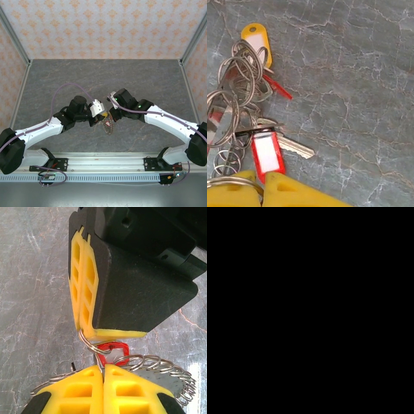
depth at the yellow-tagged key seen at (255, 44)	23.6cm
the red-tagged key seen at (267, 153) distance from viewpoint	22.6cm
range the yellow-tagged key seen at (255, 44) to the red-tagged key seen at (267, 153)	9.0cm
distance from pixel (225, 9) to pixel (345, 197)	18.6cm
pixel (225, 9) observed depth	24.4cm
